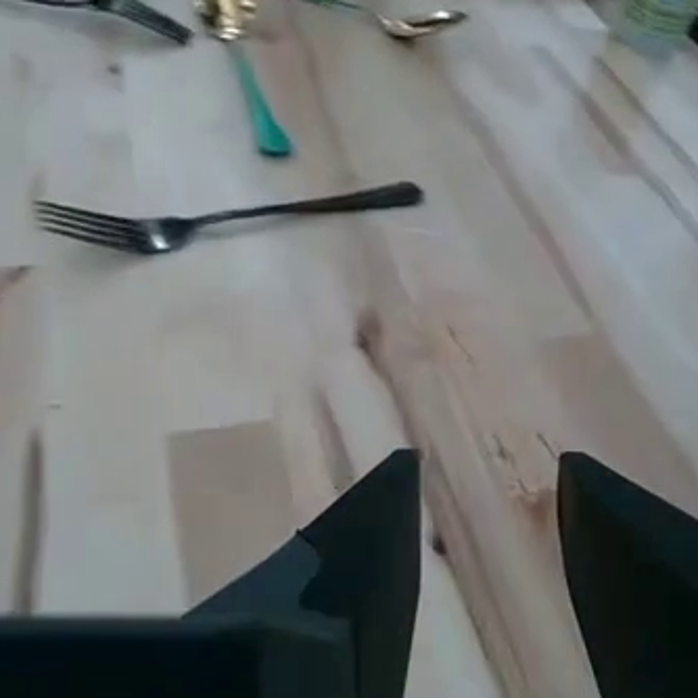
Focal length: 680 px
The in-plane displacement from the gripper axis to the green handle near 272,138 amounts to 10.6 cm left and 3.9 cm up.
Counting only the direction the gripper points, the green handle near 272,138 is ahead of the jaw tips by 33.5 cm.
